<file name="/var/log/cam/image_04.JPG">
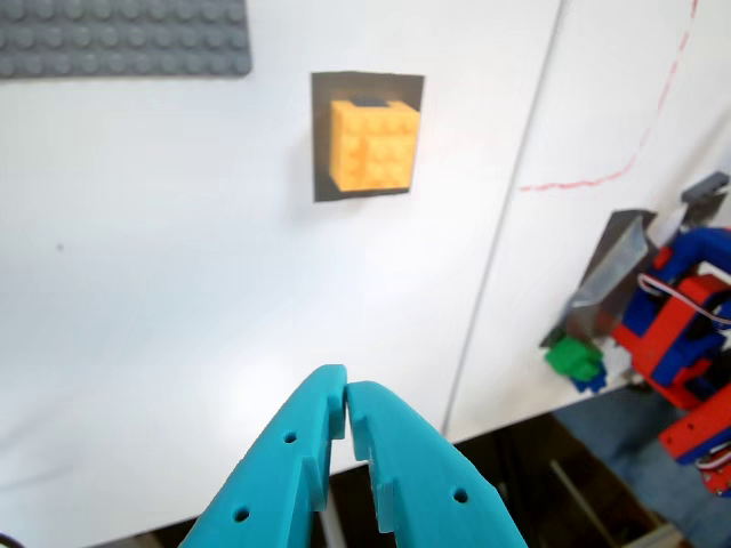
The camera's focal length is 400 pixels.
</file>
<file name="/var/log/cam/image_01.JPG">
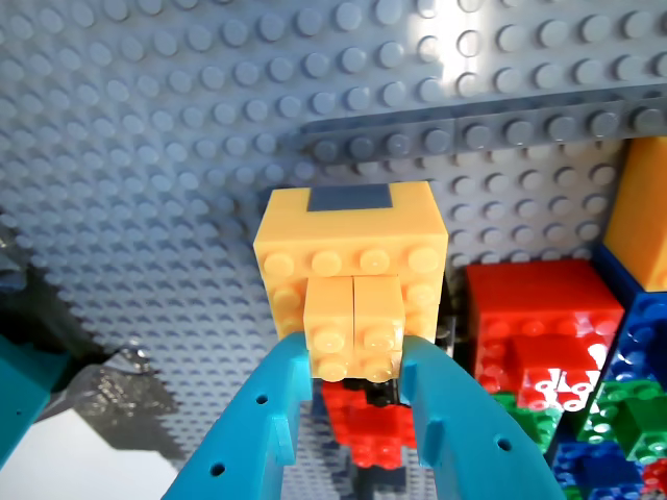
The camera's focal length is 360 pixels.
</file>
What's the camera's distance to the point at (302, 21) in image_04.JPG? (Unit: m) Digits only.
0.139
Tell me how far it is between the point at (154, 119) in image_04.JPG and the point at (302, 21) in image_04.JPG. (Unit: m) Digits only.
0.062
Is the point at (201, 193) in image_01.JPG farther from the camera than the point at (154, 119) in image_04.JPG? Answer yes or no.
No
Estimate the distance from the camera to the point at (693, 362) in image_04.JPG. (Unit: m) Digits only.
0.259
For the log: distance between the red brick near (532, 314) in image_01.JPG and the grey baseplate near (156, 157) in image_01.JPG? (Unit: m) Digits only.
0.095
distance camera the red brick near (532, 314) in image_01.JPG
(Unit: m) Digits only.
0.083
